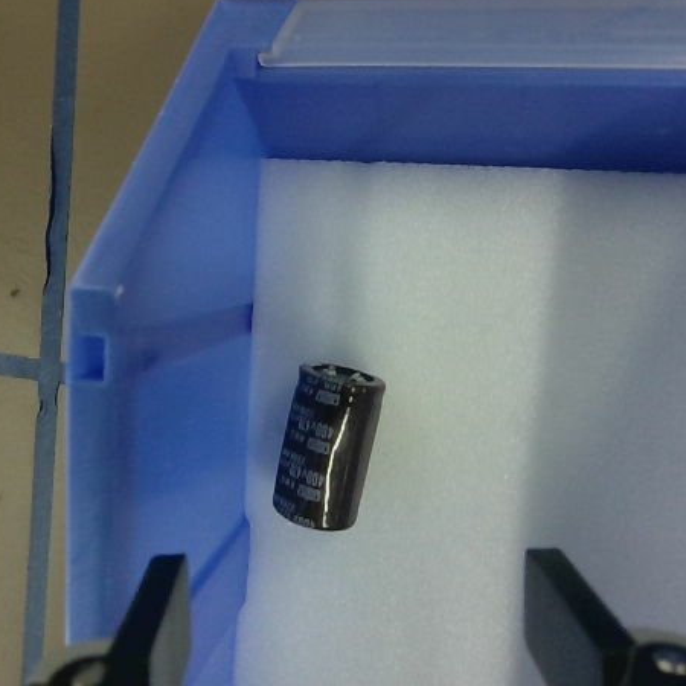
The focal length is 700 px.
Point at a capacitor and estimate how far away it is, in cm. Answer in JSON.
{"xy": [333, 419], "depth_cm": 23.2}
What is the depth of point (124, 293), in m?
0.159
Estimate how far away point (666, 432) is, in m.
0.243
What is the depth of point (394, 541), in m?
0.265
